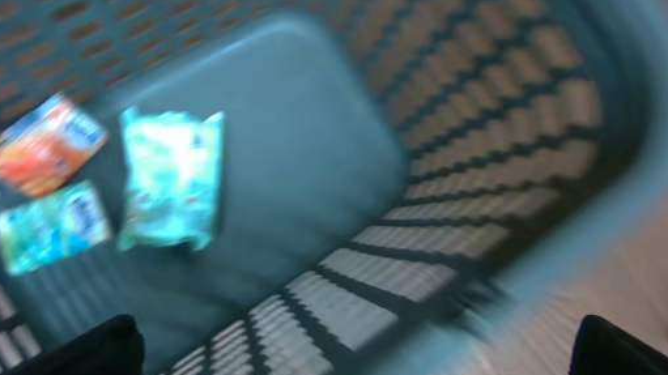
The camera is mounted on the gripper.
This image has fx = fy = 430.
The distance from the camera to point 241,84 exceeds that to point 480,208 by 152 mm.
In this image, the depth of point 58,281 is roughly 353 mm.
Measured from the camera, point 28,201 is 356 mm away.
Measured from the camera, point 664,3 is 200 mm away.
